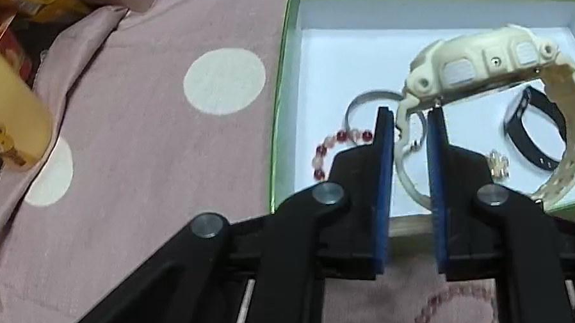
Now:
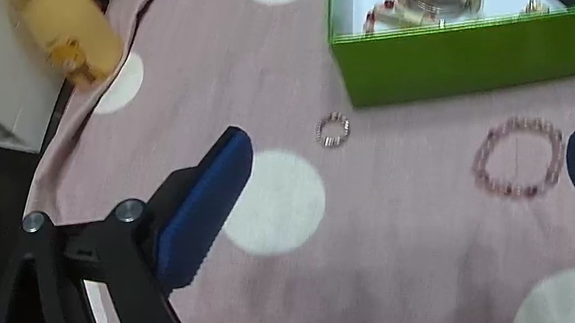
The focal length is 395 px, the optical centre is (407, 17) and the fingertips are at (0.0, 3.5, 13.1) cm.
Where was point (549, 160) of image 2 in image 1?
out of view
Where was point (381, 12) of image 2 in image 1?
[332, 145]
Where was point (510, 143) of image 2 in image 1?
[451, 308]
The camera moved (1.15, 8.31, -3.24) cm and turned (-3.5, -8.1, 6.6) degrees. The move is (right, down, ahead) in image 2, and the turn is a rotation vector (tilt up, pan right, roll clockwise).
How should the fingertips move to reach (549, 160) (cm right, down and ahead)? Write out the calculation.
Match in image 1: out of view, so can't triangulate
Depth by eye ≈ 22.1 cm
Right of the camera ≈ 8.7 cm
Down from the camera ≈ 8.8 cm
Offset = (right, down, depth) - fingertips = (8.7, 8.8, 22.1) - (0.0, 3.5, 13.1) = (8.7, 5.3, 9.0) cm
Would closing now pinch that exact spot? no
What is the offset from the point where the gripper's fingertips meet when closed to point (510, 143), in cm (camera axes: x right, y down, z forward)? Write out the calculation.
Match in image 1: (451, 308)
Lens distortion: too large to triangulate
Depth by eye ≈ 23.2 cm
Right of the camera ≈ 6.4 cm
Down from the camera ≈ 7.9 cm
Offset = (right, down, depth) - fingertips = (6.4, 7.9, 23.2) - (0.0, 3.5, 13.1) = (6.4, 4.4, 10.1) cm
Would closing now pinch that exact spot? no
